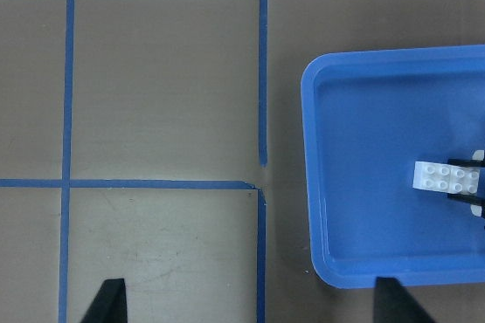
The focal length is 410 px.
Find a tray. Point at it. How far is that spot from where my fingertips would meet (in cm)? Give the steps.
Where the fingertips would meet: at (252, 282), depth ≈ 16.0 cm
Tray: at (358, 145), depth ≈ 48.7 cm
Ahead = object depth - fingertip depth = 48.7 - 16.0 = 32.7 cm
Right of the fingertips ≈ 15.3 cm
Down from the fingertips ≈ -4.7 cm
Total distance = √(ahead² + right² + down²) = √(32.7² + 15.3² + (-4.7)²) = 36.4 cm
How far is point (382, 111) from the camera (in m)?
0.487
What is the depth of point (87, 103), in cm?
50.4
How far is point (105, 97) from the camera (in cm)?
50.4
